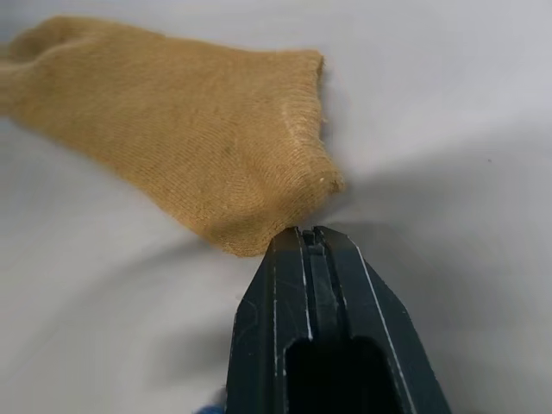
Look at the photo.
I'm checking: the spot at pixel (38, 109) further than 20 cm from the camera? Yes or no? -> no
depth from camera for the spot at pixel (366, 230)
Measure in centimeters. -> 10.3 cm
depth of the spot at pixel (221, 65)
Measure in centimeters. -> 12.5 cm
